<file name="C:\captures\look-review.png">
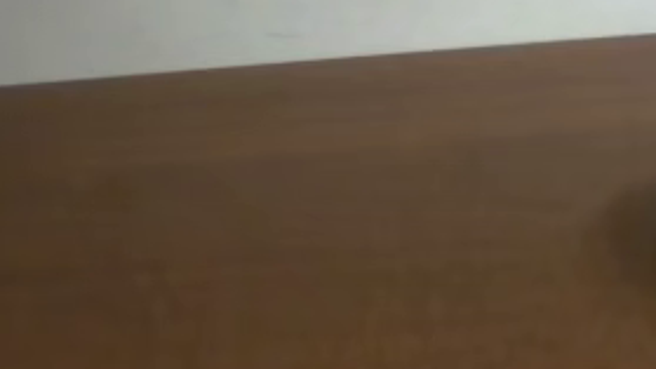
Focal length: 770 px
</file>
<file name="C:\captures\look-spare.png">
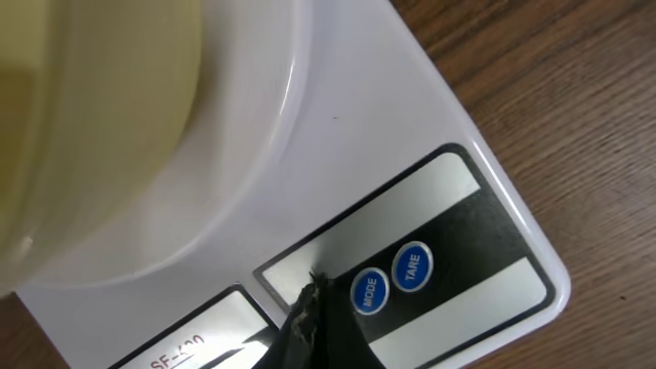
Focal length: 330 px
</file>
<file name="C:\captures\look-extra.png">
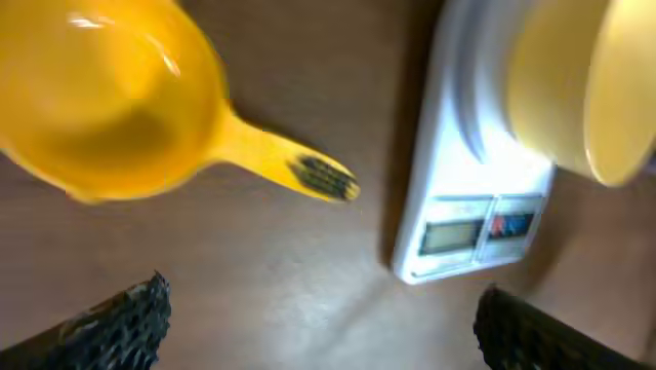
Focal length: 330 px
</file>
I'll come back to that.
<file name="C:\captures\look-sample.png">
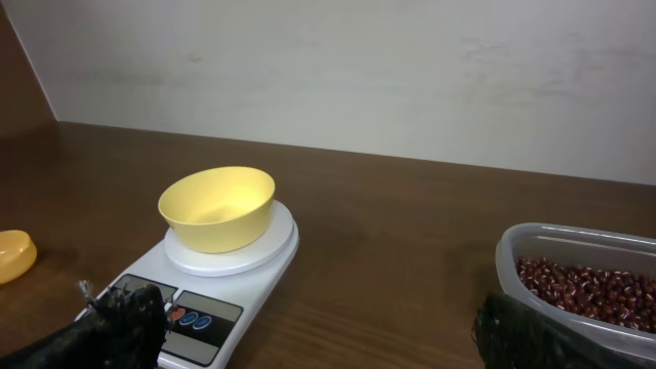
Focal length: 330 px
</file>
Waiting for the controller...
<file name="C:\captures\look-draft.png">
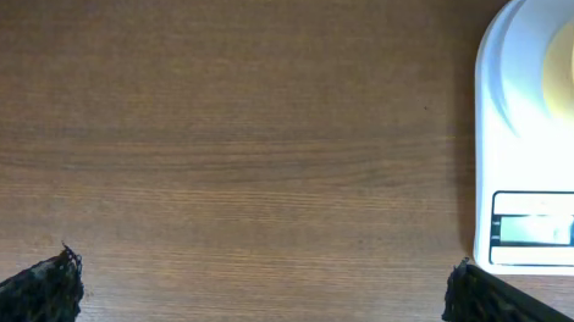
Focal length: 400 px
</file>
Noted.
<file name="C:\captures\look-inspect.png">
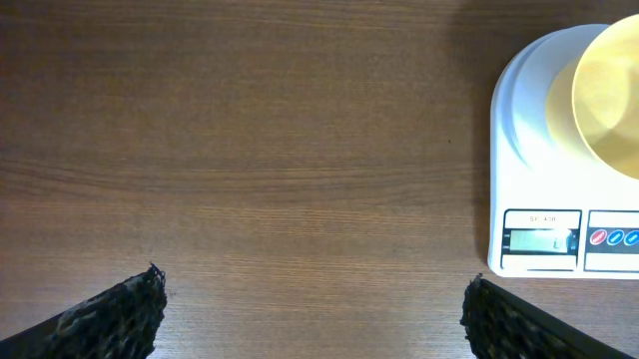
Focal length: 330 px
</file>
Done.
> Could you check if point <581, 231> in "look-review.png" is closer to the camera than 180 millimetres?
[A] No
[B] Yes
A
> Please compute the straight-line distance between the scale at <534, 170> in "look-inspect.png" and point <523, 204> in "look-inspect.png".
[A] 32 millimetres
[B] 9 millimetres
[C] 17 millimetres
A
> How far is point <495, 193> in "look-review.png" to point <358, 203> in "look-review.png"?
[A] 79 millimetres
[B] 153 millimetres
A
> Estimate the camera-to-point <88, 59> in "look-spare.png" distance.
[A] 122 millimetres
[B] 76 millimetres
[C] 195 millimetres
B
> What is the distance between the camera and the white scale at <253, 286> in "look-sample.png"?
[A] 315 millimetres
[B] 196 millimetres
A
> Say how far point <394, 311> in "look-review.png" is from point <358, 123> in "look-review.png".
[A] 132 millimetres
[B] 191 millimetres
B
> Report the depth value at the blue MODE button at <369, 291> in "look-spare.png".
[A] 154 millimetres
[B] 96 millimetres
B
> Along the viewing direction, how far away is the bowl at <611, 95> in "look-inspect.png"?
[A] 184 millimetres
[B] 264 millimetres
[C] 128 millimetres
B
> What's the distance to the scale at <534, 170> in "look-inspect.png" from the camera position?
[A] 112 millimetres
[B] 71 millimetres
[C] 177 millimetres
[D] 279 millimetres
D
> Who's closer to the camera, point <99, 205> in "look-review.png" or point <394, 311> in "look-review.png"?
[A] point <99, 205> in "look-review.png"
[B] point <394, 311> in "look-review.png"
B
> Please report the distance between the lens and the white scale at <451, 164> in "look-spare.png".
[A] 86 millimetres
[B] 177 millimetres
A
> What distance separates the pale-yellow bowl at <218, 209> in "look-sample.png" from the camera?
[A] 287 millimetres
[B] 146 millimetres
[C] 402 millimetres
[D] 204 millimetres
C
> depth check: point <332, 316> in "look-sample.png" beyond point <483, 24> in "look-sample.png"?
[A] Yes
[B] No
B
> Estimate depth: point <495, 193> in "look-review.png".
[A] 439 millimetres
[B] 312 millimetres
A
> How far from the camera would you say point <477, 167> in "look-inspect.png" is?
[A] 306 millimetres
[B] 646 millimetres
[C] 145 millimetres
A
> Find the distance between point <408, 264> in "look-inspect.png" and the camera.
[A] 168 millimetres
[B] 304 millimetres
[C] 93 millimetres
B
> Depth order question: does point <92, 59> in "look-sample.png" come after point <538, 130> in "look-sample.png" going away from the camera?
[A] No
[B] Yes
B
